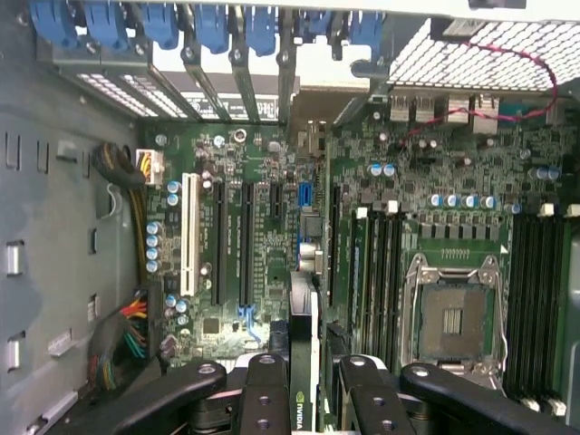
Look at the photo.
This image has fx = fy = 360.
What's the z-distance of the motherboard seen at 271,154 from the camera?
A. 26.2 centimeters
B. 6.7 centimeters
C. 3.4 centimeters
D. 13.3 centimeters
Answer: A.
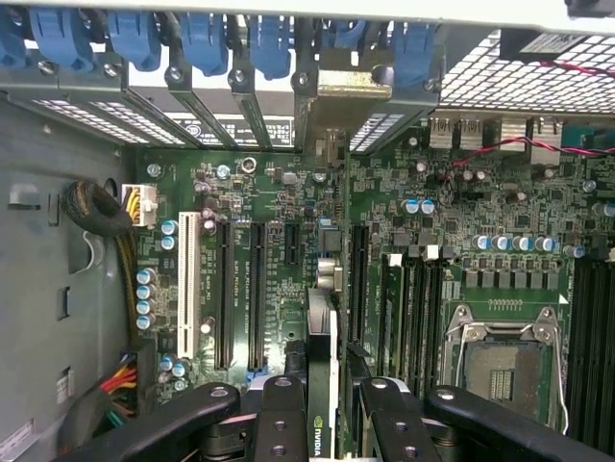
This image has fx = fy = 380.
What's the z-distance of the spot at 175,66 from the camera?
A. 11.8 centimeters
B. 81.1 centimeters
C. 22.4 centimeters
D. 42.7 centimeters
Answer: A.
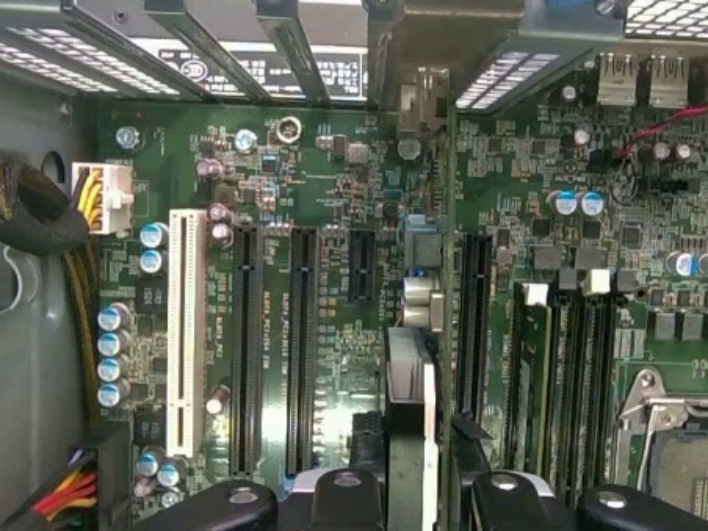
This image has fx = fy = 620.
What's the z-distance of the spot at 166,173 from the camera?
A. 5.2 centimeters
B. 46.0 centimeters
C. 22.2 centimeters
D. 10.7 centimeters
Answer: C.
